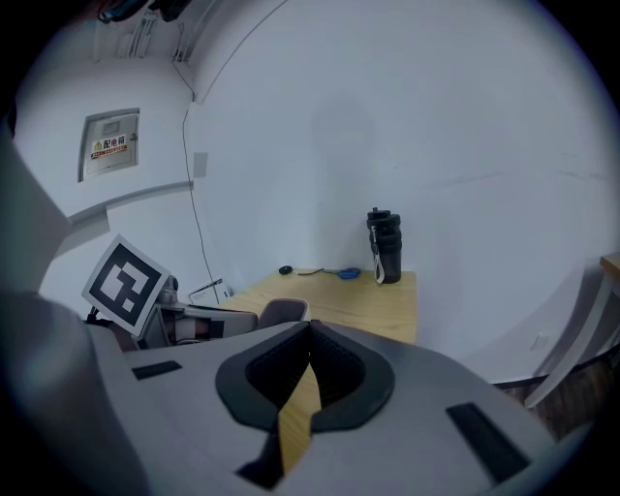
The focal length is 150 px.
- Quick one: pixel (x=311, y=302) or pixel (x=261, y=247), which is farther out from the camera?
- Pixel (x=261, y=247).
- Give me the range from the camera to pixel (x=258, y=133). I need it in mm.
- Roughly 515 mm.
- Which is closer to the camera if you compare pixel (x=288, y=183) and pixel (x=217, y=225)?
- Pixel (x=288, y=183).
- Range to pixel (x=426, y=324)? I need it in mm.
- Roughly 391 mm.
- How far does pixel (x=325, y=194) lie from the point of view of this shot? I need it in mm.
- Roughly 458 mm.
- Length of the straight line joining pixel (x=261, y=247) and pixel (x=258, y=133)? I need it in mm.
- Roughly 547 mm.
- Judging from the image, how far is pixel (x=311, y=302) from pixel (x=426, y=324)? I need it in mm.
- Roughly 411 mm.
